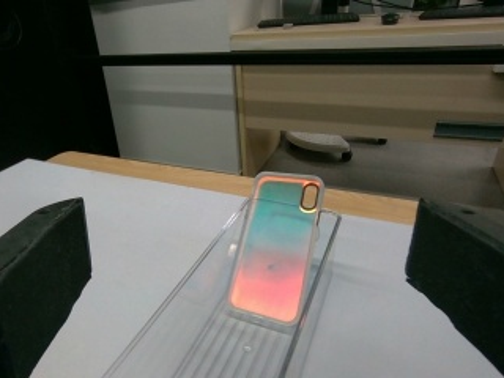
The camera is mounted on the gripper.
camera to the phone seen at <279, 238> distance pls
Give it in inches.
Approximately 13.2 inches.

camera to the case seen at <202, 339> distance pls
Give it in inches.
Approximately 11.9 inches.

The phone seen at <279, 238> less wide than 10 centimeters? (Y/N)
Y.

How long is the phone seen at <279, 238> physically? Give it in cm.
Approximately 14.3 centimeters.

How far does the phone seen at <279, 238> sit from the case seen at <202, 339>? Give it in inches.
Approximately 4.6 inches.

